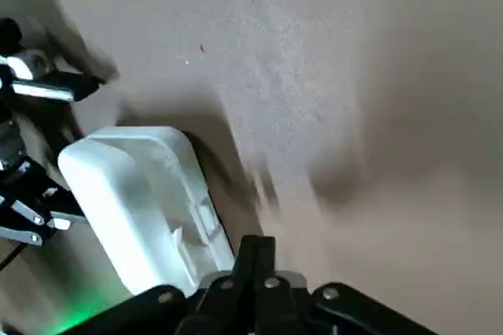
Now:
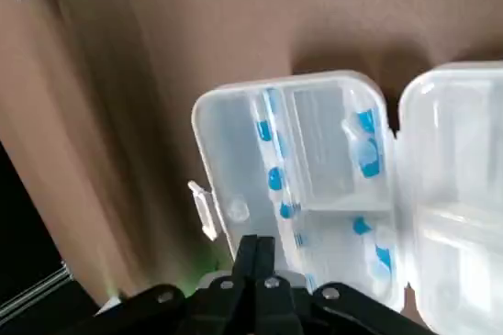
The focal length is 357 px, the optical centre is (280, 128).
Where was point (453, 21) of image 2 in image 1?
[108, 104]
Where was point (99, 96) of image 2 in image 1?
out of view
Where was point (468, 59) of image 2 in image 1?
[120, 122]
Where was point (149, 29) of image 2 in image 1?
out of view
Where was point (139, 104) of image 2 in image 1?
out of view
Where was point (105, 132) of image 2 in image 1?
out of view
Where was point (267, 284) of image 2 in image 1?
on the gripper
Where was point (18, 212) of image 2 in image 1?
out of view
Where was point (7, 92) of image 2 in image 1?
out of view
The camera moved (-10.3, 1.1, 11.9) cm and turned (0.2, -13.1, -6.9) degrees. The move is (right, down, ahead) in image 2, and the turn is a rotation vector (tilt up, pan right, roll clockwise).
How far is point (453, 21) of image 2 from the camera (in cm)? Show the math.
Same point in image 1: (108, 104)
Lens distortion: small
With the camera's turn undone = (108, 104) rotated by (-0.2, 13.1, 6.9) degrees = (204, 93)
Parallax in x = 204 - 453 = -249 px
Pixels from centre = 204 - 280 = -76 px
Depth = (focal length · move right - pixels from centre · move ahead) / parallax = (357 · (-10.3) - (-76) · 11.9) / (-249) = (-3677.1 - (-904.4)) / (-249) = -2772.7 / (-249) = 11.1 cm
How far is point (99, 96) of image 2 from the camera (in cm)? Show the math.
Same point in image 1: out of view, so can't triangulate
Estimated depth ≈ 33.6 cm
